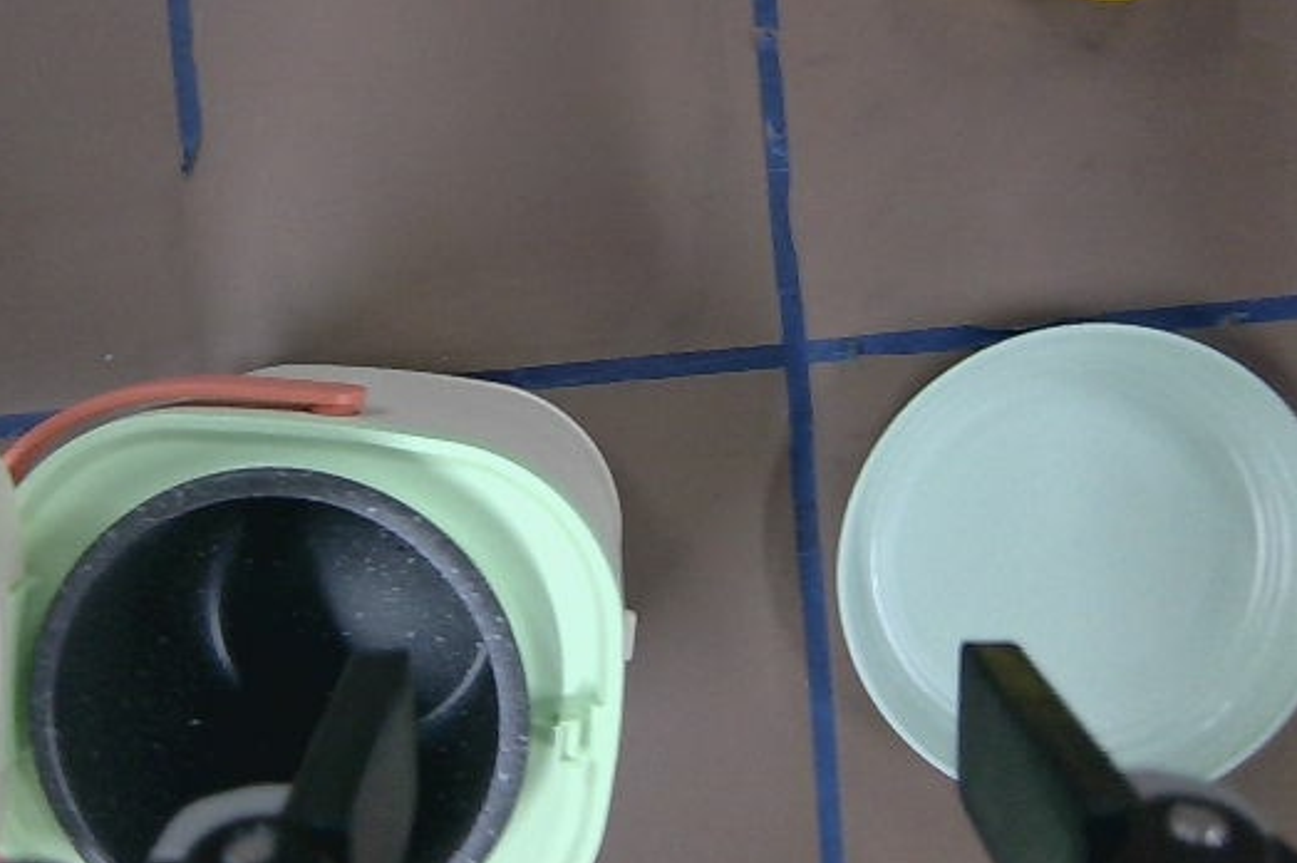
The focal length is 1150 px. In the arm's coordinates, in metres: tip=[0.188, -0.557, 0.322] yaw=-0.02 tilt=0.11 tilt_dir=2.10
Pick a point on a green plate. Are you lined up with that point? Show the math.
Green plate: pixel (1099, 497)
Where the gripper would land: (671, 410)
Error right in the image ≈ 0.175 m
Error up in the image ≈ -0.036 m
Image right, in the arm's axes = (cos(yaw), sin(yaw)) = (cos(-0.02), sin(-0.02)) = (1.000, -0.020)
Image up, in the arm's axes = (-sin(yaw), cos(yaw)) = (0.020, 1.000)
Move = error right × image right + error up × image up = 0.175 × (1.000, -0.020) + (-0.036) × (0.020, 1.000) = (0.174, -0.039) m
New position = tip + move = (0.188, -0.557) + (0.174, -0.039) = (0.362, -0.596) m
Length of the move = √(0.174² + (-0.039)²) = 0.178 m
Lined up (within 0.02 m)? 0.178 ≥ 0.02, so no
